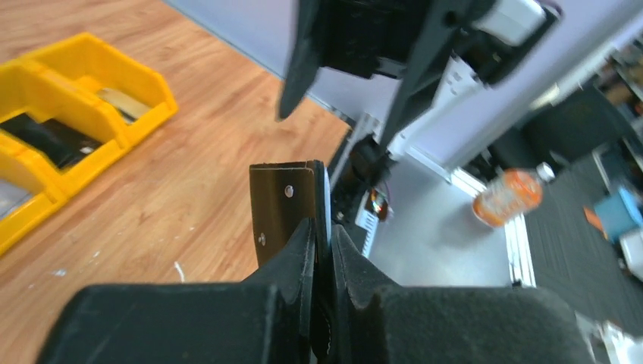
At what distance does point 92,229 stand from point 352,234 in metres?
0.428

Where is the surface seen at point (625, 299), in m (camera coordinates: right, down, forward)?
(2.467, 0.949, 2.683)

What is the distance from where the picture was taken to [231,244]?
20.56 inches

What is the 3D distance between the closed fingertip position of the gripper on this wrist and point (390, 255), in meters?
0.543

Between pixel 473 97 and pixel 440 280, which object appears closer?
pixel 440 280

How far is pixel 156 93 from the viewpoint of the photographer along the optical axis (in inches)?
22.47

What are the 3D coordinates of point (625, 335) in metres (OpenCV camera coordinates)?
(0.720, 0.362, 0.782)

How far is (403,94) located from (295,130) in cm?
59.2

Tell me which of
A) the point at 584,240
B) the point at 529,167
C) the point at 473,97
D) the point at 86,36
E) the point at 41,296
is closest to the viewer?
the point at 41,296

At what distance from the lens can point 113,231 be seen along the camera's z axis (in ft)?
1.490

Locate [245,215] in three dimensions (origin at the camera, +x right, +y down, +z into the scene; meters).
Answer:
(-0.141, 0.052, 0.565)

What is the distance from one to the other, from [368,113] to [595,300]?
8.888 feet

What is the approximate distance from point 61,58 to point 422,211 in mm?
756

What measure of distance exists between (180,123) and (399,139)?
16.11 inches

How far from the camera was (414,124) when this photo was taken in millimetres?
563

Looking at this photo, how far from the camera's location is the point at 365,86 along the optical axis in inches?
34.95

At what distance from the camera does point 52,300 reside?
1.250 feet

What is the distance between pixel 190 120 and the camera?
0.632 meters

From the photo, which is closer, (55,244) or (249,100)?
(55,244)

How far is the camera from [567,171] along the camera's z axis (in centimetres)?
382.4

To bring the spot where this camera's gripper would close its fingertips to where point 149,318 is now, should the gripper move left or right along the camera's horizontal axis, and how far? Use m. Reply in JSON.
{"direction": "left", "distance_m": 0.017}

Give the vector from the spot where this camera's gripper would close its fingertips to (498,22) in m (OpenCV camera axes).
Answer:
(0.209, -0.217, 0.245)

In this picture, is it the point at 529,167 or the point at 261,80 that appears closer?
the point at 261,80

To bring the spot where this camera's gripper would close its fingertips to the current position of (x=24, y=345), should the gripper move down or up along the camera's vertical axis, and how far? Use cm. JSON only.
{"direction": "down", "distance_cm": 15.4}

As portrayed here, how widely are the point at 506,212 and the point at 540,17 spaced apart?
532 millimetres

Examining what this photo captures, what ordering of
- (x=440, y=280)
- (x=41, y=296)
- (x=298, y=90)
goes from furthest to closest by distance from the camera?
1. (x=440, y=280)
2. (x=41, y=296)
3. (x=298, y=90)

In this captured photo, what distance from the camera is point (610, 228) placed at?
3286 mm
